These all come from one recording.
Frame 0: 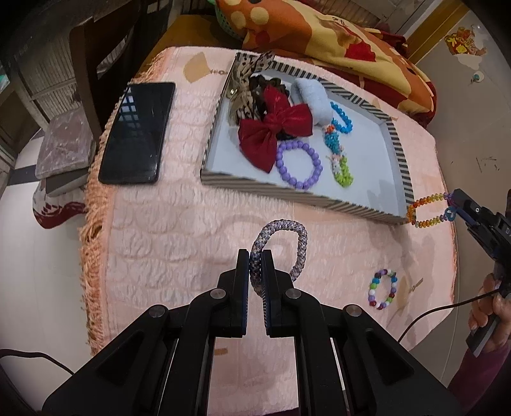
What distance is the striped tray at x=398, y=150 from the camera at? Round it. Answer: 0.29 meters
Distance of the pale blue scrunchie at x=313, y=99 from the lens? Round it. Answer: 0.24 meters
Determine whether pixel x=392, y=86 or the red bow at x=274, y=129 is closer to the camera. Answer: the red bow at x=274, y=129
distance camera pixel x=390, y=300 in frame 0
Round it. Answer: 0.23 meters
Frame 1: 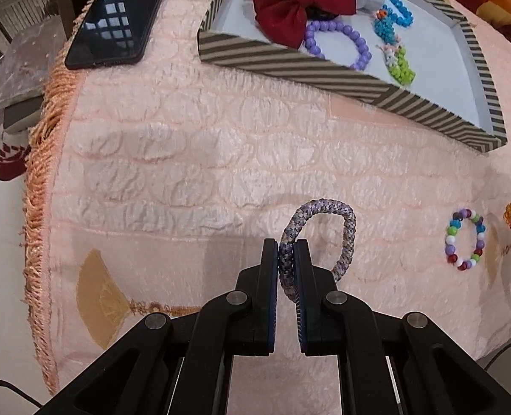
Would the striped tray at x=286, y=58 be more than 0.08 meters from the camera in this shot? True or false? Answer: true
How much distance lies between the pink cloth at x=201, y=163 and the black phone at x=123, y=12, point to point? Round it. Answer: 0.17 meters
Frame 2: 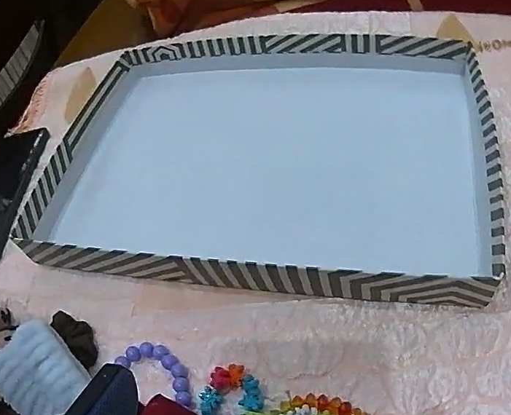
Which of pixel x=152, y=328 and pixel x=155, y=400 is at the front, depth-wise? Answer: pixel x=155, y=400
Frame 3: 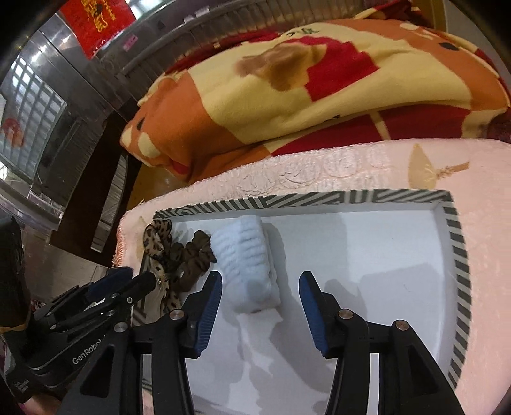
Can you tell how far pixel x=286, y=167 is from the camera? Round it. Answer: 0.19 meters
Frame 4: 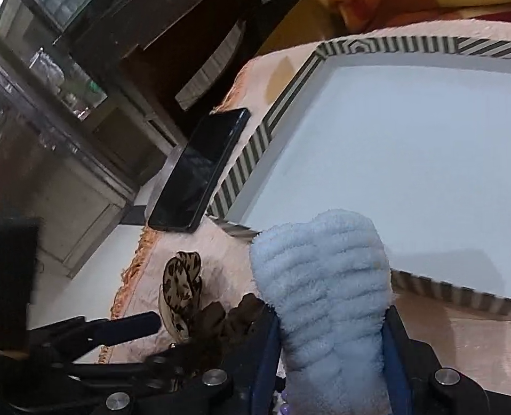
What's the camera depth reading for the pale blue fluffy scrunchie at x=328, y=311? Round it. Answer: 0.10 meters
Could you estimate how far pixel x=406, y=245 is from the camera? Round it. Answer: 0.19 meters
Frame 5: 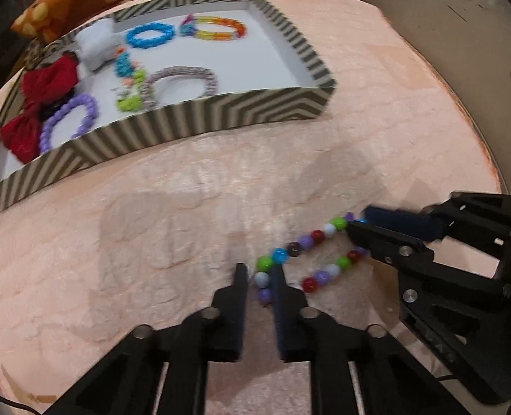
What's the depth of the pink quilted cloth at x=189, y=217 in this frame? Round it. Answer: 0.13 meters
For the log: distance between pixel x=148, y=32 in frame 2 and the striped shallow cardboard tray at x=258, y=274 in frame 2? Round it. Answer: 0.42 meters
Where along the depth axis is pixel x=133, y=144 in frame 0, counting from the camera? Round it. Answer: 0.19 meters
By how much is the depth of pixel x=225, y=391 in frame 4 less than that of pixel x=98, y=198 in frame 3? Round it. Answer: 0.27 meters
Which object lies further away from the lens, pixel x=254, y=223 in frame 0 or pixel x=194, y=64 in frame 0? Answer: pixel x=194, y=64 in frame 0
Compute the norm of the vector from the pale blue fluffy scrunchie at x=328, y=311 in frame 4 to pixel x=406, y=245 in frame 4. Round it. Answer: 0.12 meters
